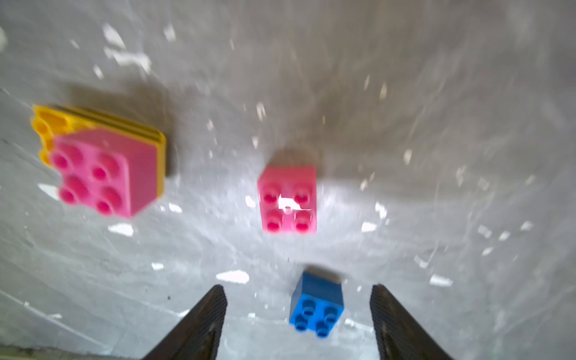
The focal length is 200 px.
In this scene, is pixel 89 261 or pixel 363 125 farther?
pixel 89 261

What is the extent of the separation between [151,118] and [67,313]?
0.747ft

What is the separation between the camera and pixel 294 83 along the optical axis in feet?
0.349

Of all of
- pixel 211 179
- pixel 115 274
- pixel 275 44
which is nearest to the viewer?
pixel 275 44

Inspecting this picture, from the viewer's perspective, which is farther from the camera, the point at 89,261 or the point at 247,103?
the point at 89,261

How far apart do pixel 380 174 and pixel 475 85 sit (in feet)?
0.195

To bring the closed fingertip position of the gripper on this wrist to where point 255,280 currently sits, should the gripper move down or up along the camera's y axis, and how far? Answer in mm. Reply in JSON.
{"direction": "down", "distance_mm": 24}

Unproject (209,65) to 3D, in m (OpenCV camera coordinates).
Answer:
(-0.045, -0.056, 0.106)

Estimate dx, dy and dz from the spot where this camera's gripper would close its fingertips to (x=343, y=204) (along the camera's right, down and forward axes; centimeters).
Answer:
(3.1, -3.6, 3.6)

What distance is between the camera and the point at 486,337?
0.170 m

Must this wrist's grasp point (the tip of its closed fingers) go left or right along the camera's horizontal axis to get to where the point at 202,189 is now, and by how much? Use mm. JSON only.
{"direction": "left", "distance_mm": 62}

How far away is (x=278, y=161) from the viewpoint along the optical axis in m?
0.123

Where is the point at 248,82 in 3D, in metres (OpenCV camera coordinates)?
(-0.025, -0.049, 0.108)

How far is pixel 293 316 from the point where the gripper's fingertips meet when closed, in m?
0.065

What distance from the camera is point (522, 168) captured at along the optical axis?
0.374ft

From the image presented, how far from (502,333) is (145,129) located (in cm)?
30.0

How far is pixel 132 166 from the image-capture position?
9.2 cm

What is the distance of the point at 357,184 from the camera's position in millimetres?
125

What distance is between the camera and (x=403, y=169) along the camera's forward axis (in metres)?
0.119

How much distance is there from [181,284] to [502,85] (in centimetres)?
24.7

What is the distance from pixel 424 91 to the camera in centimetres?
10.3

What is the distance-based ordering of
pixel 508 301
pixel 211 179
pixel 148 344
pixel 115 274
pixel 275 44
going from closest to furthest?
1. pixel 275 44
2. pixel 211 179
3. pixel 508 301
4. pixel 115 274
5. pixel 148 344

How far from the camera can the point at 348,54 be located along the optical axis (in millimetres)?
100

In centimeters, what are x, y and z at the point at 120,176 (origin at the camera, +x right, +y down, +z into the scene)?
(-7.8, -0.2, 9.1)

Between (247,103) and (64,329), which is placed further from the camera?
(64,329)

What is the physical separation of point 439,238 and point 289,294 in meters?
0.118
